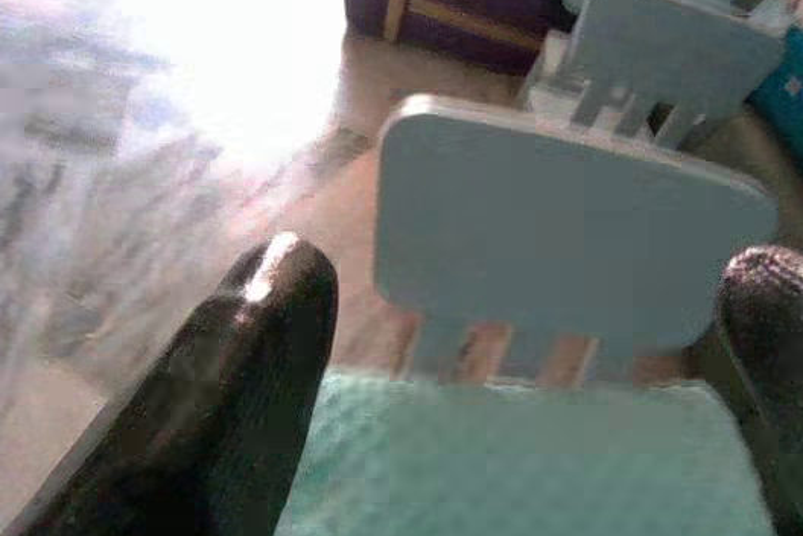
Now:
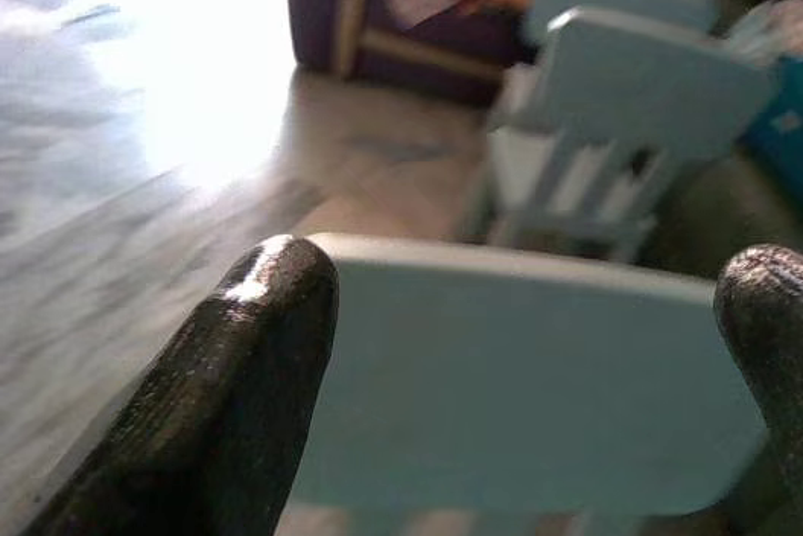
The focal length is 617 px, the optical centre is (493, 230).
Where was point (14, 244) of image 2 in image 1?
[115, 163]
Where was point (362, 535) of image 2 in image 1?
[429, 340]
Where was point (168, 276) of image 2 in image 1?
[241, 198]
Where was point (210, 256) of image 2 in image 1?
[276, 185]
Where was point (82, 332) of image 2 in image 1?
[175, 236]
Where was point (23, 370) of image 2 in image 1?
[130, 261]
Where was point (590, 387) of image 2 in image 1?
[603, 233]
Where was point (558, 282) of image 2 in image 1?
[584, 148]
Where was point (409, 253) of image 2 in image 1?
[482, 119]
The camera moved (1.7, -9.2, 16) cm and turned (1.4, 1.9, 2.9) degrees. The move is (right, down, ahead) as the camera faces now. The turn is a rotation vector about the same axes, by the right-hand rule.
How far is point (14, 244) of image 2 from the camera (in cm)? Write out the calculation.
Same point in image 1: (115, 163)
Lens distortion: small
Corrected for the turn = (115, 163) rotated by (-1.4, -1.9, -2.9) degrees = (84, 197)
Parallax in x = 84 - 14 = 70 px
Pixels from centre = 84 - 493 = -409 px
Depth = (focal length * move right - pixels from centre * move ahead) / parallax = (617 * 1.7 - (-409) * 16) / 70 = (1048.9 - (-6544)) / 70 = 7592.9 / 70 = 108.5 cm
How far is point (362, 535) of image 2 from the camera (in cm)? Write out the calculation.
Same point in image 1: (429, 340)
Lens distortion: small
Corrected for the turn = (429, 340) rotated by (-1.4, -1.9, -2.9) degrees = (414, 360)
Parallax in y = 360 - 535 = -175 px
Pixels from centre = 360 - 230 = 130 px
Depth = (focal length * move down - pixels from centre * move ahead) / parallax = (617 * (-9.2) - 130 * 16) / (-175) = (-5676.4 - 2080) / (-175) = -7756.4 / (-175) = 44.3 cm
